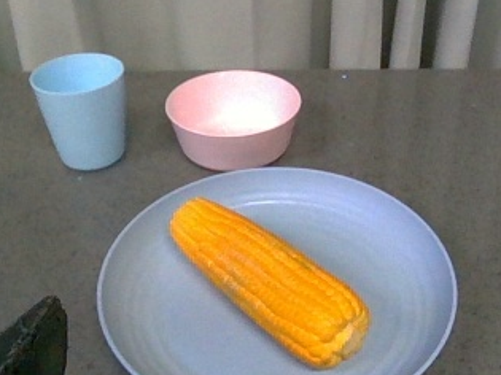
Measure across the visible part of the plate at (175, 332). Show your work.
True size ~ 21.5 cm
Edges: (97, 298), (457, 298)
Size in the image = 457 - 97 = 360 px
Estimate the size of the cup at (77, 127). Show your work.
True size ~ 10.2 cm
Edges: (77, 53), (77, 169)
Size in the image = 169 - 53 = 116 px
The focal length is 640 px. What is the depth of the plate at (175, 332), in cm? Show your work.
Distance from the camera = focal length * true size / size in the image = 640 * 21.5 / 360 = 38.2 cm
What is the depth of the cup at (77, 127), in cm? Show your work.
Distance from the camera = focal length * true size / size in the image = 640 * 10.2 / 116 = 56.3 cm
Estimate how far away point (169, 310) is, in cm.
39.8
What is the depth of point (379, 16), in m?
0.680
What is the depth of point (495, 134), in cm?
59.3
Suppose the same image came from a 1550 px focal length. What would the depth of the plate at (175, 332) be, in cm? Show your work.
Distance from the camera = focal length * true size / size in the image = 1550 * 21.5 / 360 = 92.6 cm
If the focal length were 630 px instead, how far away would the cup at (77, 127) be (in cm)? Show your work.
Distance from the camera = focal length * true size / size in the image = 630 * 10.2 / 116 = 55.4 cm
